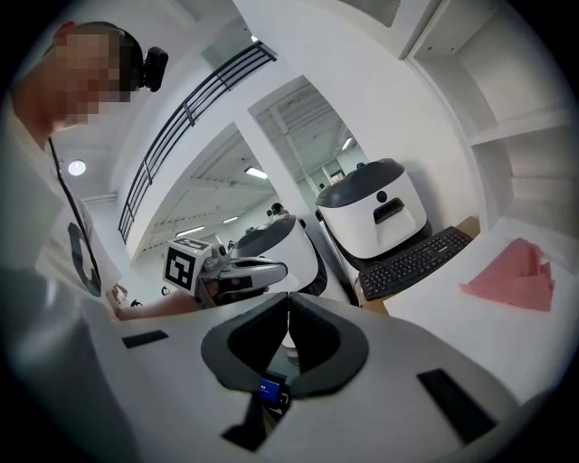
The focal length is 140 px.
**Question:** How far away from the viewer does pixel column 384, row 170 sit in mm?
**Answer:** about 538 mm

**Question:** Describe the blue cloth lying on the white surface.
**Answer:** The cloth on the white surface is pink or red, not blue.

**Question:** i need the depth for pixel column 304, row 280
[mm]
**Answer:** about 709 mm

**Question:** Could you check which is nearer to the camera, pixel column 352, row 194 or the keyboard at column 416, row 261?
**Answer:** the keyboard at column 416, row 261

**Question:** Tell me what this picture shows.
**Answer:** A wide-angle view over dark gripper jaws shows a person wearing a head-mounted camera and holding a device with a black-and-white marker, near a keyboard, a folded cloth and a white machine with a dark top reflected in mirrors.

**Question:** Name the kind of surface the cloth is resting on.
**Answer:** It is resting on a smooth white surface, like a counter or tabletop.

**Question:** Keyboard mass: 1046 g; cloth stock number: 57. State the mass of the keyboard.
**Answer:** 1046 g

